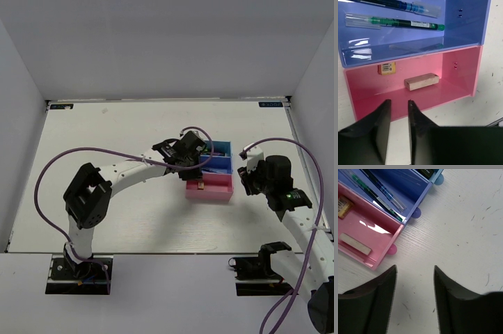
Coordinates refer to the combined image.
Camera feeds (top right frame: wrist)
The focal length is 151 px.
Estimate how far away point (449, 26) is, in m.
0.226
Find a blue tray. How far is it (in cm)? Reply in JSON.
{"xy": [465, 23], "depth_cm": 19.9}
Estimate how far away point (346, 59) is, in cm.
15.3
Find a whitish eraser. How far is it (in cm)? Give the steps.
Pixel: (421, 81)
Opposite edges: (405, 85), (438, 76)
Apparent size = √((438 - 405)² + (85 - 76)²) = 34 px
Real size ≈ 5.7 cm
Distance = focal length × real size / apparent size = 151 × 5.7 / 34 = 25.3 cm
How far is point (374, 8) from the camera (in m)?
0.184
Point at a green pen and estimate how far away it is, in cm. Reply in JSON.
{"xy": [403, 23], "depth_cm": 19.8}
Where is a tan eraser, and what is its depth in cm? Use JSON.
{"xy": [386, 68], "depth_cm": 20.9}
